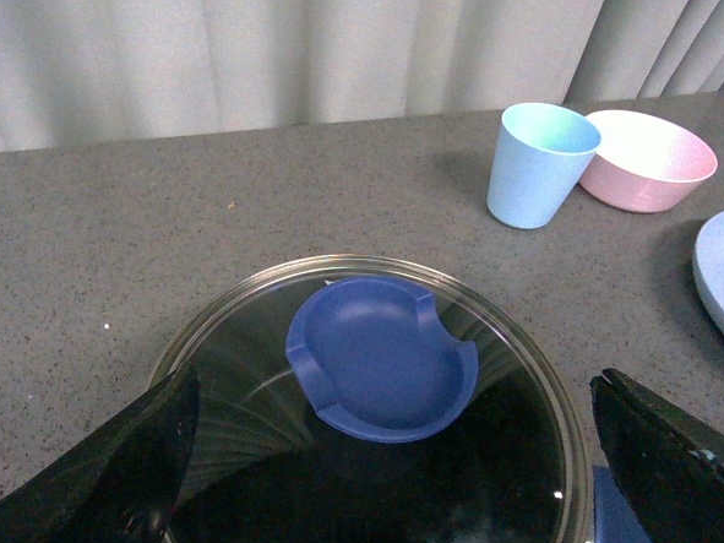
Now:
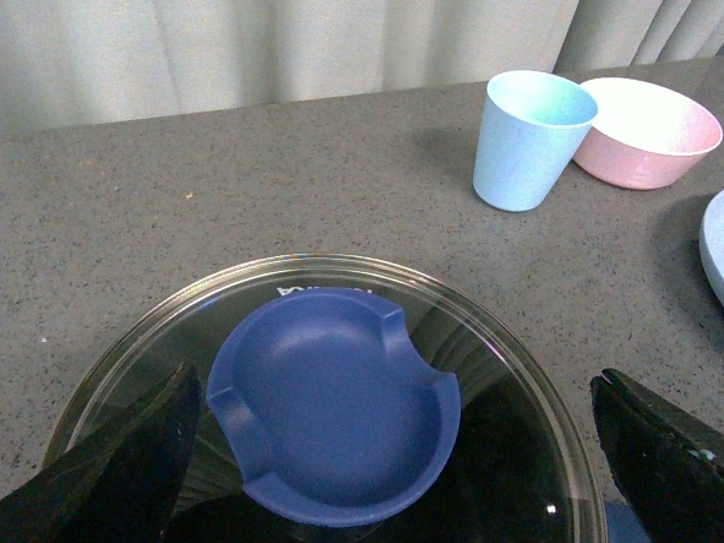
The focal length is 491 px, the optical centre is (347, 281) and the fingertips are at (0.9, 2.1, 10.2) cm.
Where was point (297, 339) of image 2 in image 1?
[350, 313]
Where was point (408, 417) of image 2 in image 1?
[437, 371]
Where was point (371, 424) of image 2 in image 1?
[407, 378]
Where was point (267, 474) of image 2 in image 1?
[333, 405]
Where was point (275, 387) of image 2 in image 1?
[334, 347]
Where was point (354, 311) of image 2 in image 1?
[395, 294]
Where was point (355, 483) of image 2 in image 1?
[395, 418]
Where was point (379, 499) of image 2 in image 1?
[413, 429]
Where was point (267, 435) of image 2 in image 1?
[330, 380]
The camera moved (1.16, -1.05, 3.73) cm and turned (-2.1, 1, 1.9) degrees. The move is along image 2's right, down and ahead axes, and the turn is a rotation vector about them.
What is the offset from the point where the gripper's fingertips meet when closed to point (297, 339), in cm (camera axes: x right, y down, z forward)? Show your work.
In image 1: (350, 313)
Lens distortion: small
Without the rotation = (350, 313) rotated by (2.1, -1, -1.9) degrees = (342, 295)
Shift in x = 342 - 297 = 45 px
Pixels from centre = 342 - 347 = -5 px
Depth = (focal length * move right - pixels from centre * move ahead) / shift = (491 * 1.16 - (-5) * 3.73) / 45 = (569.56 - (-18.65)) / 45 = 588.21 / 45 = 13.1 cm
Right of the camera = (x - centre x) * depth / focal length = (297 - 347) * 13.1 / 491 = -1.3 cm
Down from the camera = (y - centre y) * depth / focal length = (339 - 281) * 13.1 / 491 = 1.5 cm
Offset = (right, down, depth) - fingertips = (-1.3, 1.5, 13.1) - (0.9, 2.1, 10.2) = (-2.2, -0.6, 2.9) cm
Between the fingers? no
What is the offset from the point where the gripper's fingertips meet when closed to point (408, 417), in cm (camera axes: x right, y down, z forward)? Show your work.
In image 1: (437, 371)
Lens distortion: small
Without the rotation = (437, 371) rotated by (2.1, -1, -1.9) degrees = (430, 349)
Shift in y = 349 - 417 = -68 px
Pixels from centre = 349 - 281 = 68 px
Depth = (focal length * move down - pixels from centre * move ahead) / shift = (491 * (-1.05) - 68 * 3.73) / (-68) = (-515.55 - 253.64) / (-68) = -769.19 / (-68) = 11.3 cm
Right of the camera = (x - centre x) * depth / focal length = (408 - 347) * 11.3 / 491 = 1.4 cm
Down from the camera = (y - centre y) * depth / focal length = (417 - 281) * 11.3 / 491 = 3.1 cm
Offset = (right, down, depth) - fingertips = (1.4, 3.1, 11.3) - (0.9, 2.1, 10.2) = (0.5, 1.0, 1.1) cm
Between the fingers? maybe
